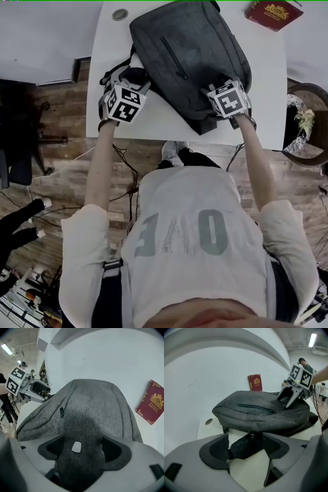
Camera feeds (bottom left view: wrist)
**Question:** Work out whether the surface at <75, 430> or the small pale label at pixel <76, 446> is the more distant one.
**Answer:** The surface at <75, 430>

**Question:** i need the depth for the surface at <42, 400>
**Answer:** ~171 millimetres

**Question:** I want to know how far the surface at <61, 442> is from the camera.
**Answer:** ~71 millimetres

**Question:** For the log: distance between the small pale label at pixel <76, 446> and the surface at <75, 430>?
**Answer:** ~37 millimetres

